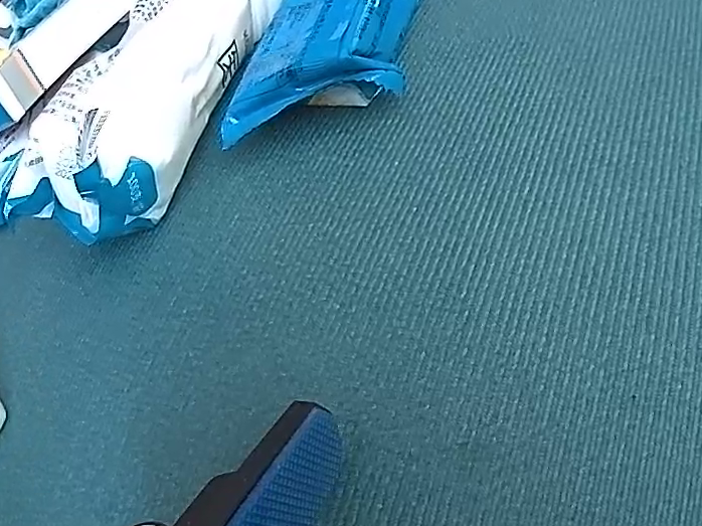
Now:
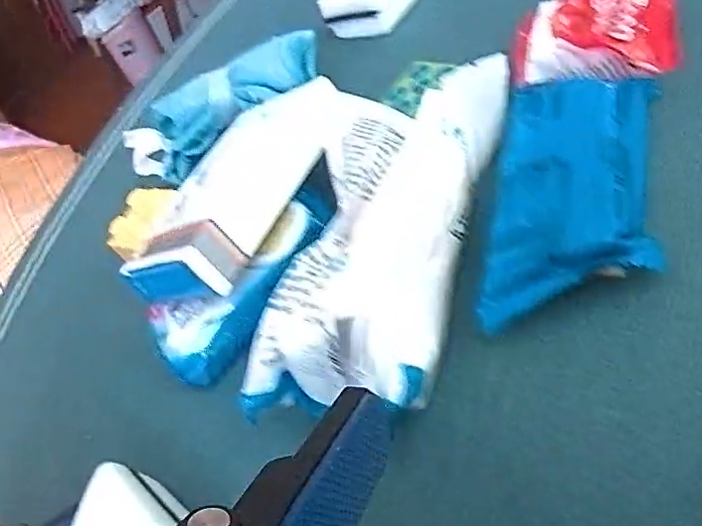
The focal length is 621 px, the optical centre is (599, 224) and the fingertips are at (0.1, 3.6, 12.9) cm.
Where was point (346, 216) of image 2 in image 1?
[124, 39]
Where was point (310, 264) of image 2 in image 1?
[82, 74]
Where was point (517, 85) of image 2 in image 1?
out of view
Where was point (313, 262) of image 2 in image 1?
[85, 73]
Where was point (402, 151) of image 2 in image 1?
out of view
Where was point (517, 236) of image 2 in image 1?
[268, 62]
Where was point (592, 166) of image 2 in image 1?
[351, 1]
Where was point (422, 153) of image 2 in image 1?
out of view
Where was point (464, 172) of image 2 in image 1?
[242, 14]
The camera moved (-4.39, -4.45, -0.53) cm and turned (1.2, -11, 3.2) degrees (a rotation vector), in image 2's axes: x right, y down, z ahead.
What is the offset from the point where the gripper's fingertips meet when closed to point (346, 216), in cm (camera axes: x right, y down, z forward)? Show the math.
Match in image 1: (124, 39)
Lens distortion: too large to triangulate
Estimated depth ≈ 17.9 cm
Right of the camera ≈ -7.8 cm
Down from the camera ≈ -0.2 cm
From the fingertips = (right, down, depth) - fingertips = (-7.8, -0.2, 17.9) - (0.1, 3.6, 12.9) = (-7.9, -3.8, 5.0) cm
Between the fingers? no
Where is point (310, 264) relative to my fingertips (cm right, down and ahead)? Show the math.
Match in image 1: (82, 74)
Lens distortion: too large to triangulate
Estimated depth ≈ 16.6 cm
Right of the camera ≈ -8.4 cm
Down from the camera ≈ 1.1 cm
From the fingertips = (right, down, depth) - fingertips = (-8.4, 1.1, 16.6) - (0.1, 3.6, 12.9) = (-8.5, -2.5, 3.7) cm
Between the fingers? no
